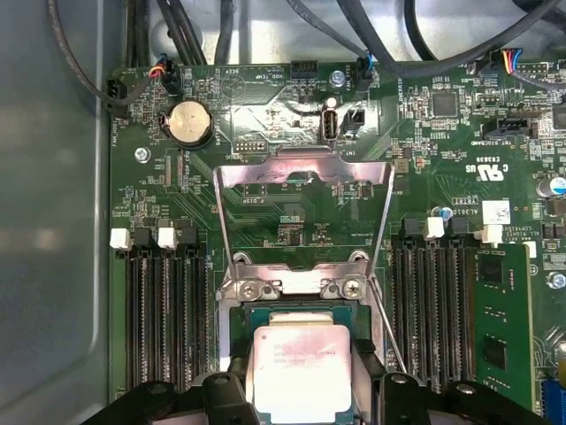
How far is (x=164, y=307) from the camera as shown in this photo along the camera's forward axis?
0.531 feet

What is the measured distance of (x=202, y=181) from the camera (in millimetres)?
167

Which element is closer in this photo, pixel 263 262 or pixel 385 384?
pixel 385 384

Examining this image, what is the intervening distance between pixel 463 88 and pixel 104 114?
0.570ft

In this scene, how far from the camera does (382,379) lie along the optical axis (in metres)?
0.112

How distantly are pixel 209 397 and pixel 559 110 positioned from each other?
0.198 metres

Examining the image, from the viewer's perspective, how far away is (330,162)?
0.166 m

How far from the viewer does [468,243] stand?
0.157m

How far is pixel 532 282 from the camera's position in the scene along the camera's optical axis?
0.163 metres

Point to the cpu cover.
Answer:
[305,167]

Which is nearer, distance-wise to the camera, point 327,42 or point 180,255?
point 180,255

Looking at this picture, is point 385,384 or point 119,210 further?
point 119,210

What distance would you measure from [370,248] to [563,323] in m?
0.097

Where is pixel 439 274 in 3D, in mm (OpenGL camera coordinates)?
(73, -27, -161)

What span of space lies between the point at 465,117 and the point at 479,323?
0.315 feet

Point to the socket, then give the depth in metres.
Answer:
[232,326], 0.160 metres

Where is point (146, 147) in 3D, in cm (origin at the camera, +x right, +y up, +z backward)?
(-6.5, 3.3, -16.8)

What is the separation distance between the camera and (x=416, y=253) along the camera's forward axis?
16.1 centimetres

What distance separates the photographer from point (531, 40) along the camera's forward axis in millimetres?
182
